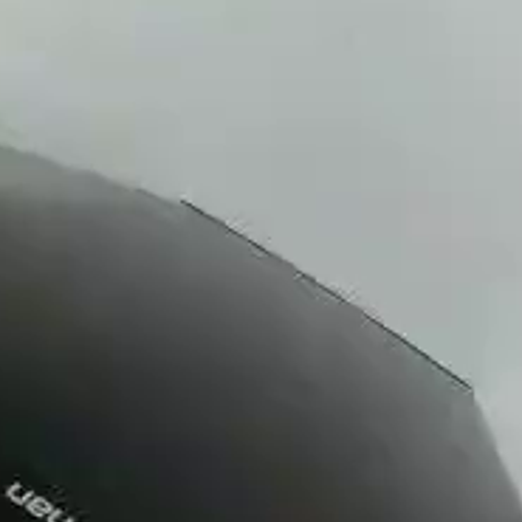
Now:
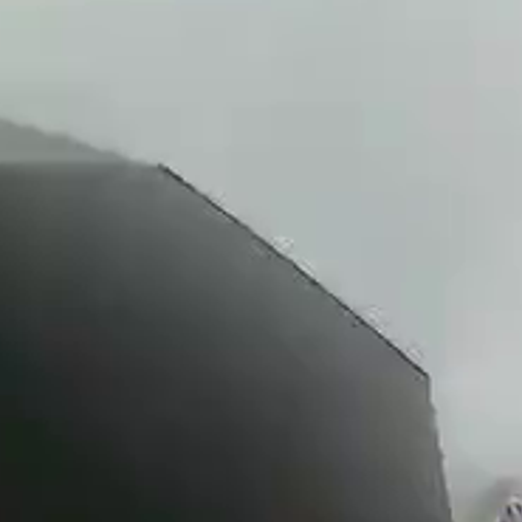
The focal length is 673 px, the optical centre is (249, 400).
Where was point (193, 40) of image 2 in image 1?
[224, 86]
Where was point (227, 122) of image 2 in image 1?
[254, 165]
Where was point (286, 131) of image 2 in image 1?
[311, 175]
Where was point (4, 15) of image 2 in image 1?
[41, 55]
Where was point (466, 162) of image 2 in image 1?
[487, 212]
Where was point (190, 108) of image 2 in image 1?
[218, 150]
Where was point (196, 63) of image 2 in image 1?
[226, 108]
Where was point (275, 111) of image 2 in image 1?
[301, 156]
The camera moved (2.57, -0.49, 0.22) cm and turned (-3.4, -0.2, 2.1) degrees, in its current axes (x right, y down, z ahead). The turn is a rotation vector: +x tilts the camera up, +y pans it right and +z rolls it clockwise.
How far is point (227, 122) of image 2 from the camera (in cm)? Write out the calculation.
In image 1: (254, 165)
Lens distortion: small
Corrected for the turn = (254, 165) rotated by (3.4, 0.2, -2.1) degrees = (247, 119)
Disparity in x = 247 - 227 = 20 px
Pixels from centre = 247 - 249 = -2 px
Depth = (focal length × move right - pixels from centre × move ahead) / disparity = (673 × 2.57 - (-2) × 0.22) / 20 = (1729.61 - (-0.44)) / 20 = 1730.05 / 20 = 86.5 cm
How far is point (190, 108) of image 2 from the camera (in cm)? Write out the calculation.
In image 1: (218, 150)
Lens distortion: small
Corrected for the turn = (218, 150) rotated by (3.4, 0.2, -2.1) degrees = (210, 105)
Disparity in x = 210 - 190 = 20 px
Pixels from centre = 210 - 249 = -39 px
Depth = (focal length × move right - pixels from centre × move ahead) / disparity = (673 × 2.57 - (-39) × 0.22) / 20 = (1729.61 - (-8.58)) / 20 = 1738.19 / 20 = 86.9 cm
